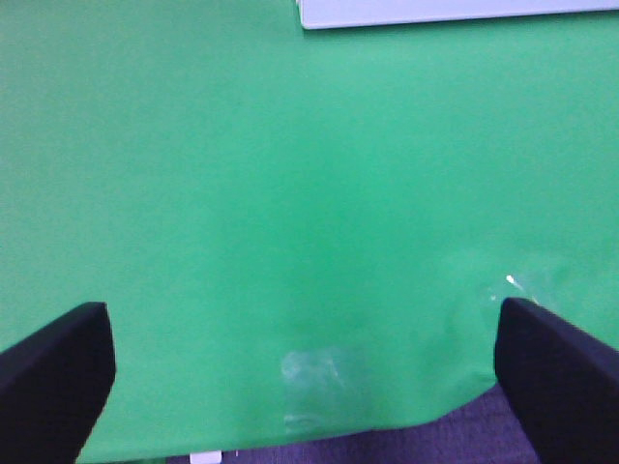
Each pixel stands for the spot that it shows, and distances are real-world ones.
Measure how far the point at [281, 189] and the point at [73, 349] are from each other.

30.8 cm.

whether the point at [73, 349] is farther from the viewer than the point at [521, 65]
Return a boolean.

False

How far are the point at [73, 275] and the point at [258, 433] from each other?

18.6 cm.

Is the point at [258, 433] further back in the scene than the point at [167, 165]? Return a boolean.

False

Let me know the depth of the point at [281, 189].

40.3 cm.

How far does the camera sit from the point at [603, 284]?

36.3 cm.

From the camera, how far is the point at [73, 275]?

37.4 cm.

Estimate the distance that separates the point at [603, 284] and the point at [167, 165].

36.0 cm.

